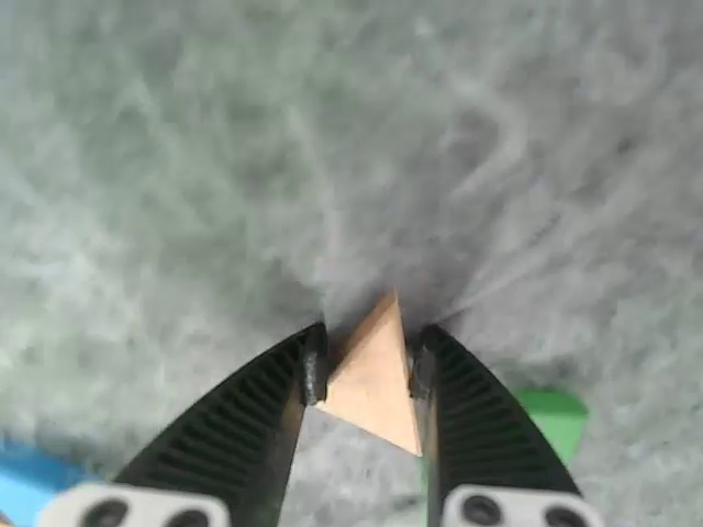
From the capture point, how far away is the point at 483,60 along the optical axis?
86mm

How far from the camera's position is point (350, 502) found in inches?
6.04

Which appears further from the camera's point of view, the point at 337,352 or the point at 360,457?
the point at 360,457

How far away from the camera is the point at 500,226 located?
10.3 centimetres

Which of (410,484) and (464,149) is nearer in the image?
(464,149)

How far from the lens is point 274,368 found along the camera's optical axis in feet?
0.347

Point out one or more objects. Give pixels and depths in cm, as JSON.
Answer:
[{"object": "blue triangle", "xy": [34, 478], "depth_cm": 12.7}, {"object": "pale wooden triangle", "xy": [374, 395], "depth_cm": 11.7}]

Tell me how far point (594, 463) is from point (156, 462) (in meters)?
0.125

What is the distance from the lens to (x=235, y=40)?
84mm

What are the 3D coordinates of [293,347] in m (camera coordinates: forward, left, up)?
(0.113, 0.012, -0.020)

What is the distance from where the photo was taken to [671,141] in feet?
0.310

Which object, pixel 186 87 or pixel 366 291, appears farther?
pixel 366 291

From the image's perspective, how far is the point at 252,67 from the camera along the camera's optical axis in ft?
0.282

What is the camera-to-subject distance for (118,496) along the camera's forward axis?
0.240 feet

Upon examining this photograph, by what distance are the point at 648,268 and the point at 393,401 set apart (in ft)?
0.210

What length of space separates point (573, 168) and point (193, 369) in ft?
0.314

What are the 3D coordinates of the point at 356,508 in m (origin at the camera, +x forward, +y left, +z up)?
(0.155, -0.003, -0.078)

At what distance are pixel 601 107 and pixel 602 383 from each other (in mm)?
74
